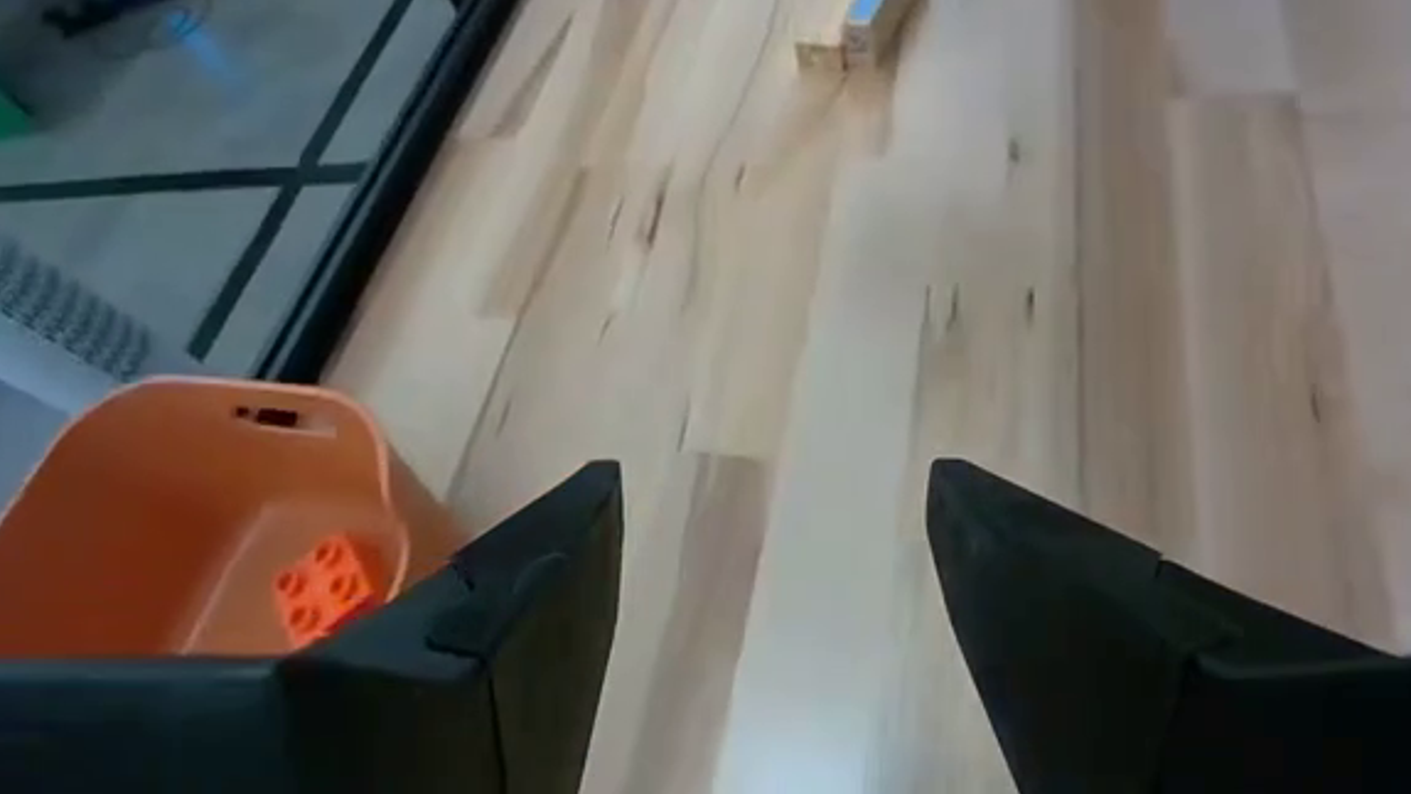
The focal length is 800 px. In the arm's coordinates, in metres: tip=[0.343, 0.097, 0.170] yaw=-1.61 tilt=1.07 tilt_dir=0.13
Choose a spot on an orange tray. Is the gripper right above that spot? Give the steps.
Orange tray: pixel (141, 524)
Going straight down, the gripper lands at: (905, 769)
Offset right in the picture ≈ -0.267 m
Offset up in the picture ≈ 0.090 m
Picture right, in the arm's axes = (cos(yaw), sin(yaw)) = (cos(-1.61), sin(-1.61)) = (-0.039, -0.999)
Picture up, in the arm's axes = (-sin(yaw), cos(yaw)) = (0.999, -0.039)
Move = offset right × picture right + offset up × picture up = -0.267 × (-0.039, -0.999) + 0.090 × (0.999, -0.039) = (0.100, 0.263) m
Target = tip + move = (0.343, 0.097) + (0.100, 0.263) = (0.443, 0.360) m
Distance to move = √(0.100² + 0.263²) = 0.281 m
Lined up (within 0.02 m)? 0.281 ≥ 0.02, so no
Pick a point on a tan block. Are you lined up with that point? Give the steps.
Tan block: pixel (864, 1)
Going straight down, the gripper lands at: (905, 769)
Offset right in the picture ≈ 0.039 m (as if seen from straight overhead; perspective puts the point's pixel left of the landing spot)
Offset up in the picture ≈ 0.314 m
Picture right, in the arm's axes = (cos(yaw), sin(yaw)) = (cos(-1.61), sin(-1.61)) = (-0.039, -0.999)
Picture up, in the arm's axes = (-sin(yaw), cos(yaw)) = (0.999, -0.039)
Move = offset right × picture right + offset up × picture up = 0.039 × (-0.039, -0.999) + 0.314 × (0.999, -0.039) = (0.312, -0.051) m
Target = tip + move = (0.343, 0.097) + (0.312, -0.051) = (0.655, 0.046) m
Distance to move = √(0.312² + (-0.051)²) = 0.316 m
Lined up (within 0.02 m)? 0.316 ≥ 0.02, so no
